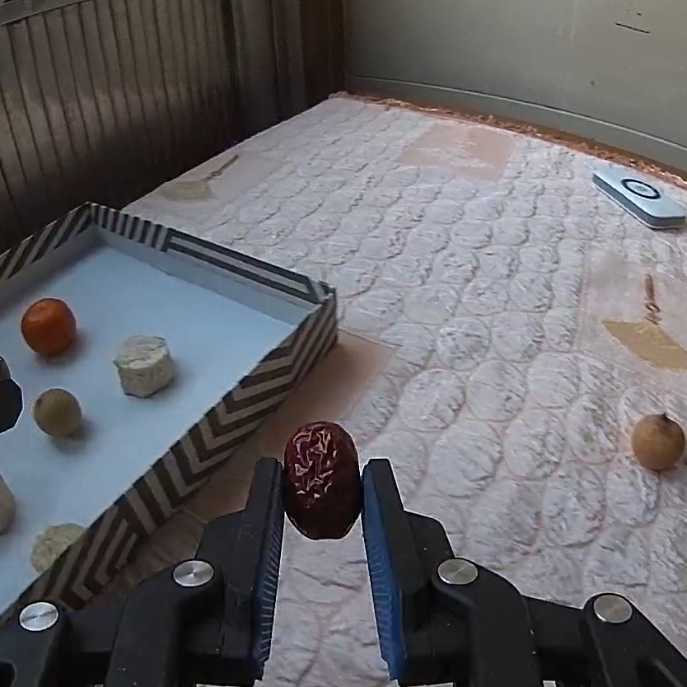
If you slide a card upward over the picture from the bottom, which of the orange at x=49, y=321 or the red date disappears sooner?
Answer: The red date
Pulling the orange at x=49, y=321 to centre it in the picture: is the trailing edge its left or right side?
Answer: Left
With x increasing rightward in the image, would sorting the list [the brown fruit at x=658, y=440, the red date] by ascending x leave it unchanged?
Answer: No
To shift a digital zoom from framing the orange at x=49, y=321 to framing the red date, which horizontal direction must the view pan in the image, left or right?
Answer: Right
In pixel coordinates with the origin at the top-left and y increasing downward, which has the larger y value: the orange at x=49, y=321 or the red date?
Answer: The red date
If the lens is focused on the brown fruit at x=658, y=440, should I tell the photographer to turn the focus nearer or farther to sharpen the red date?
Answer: Nearer
